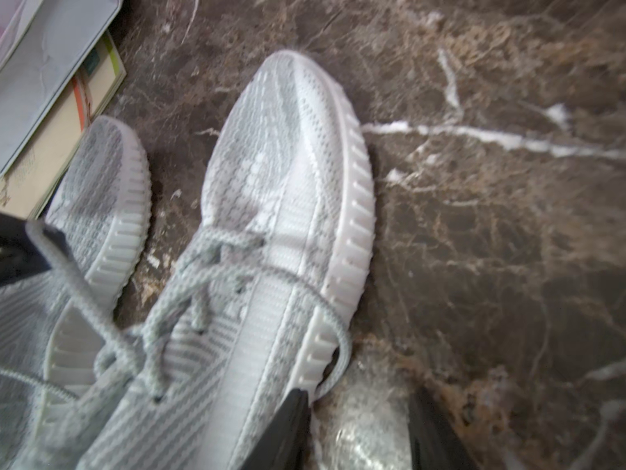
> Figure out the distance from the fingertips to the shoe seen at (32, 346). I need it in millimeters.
224
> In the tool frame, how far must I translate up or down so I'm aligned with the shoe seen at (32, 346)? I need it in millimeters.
down by 45
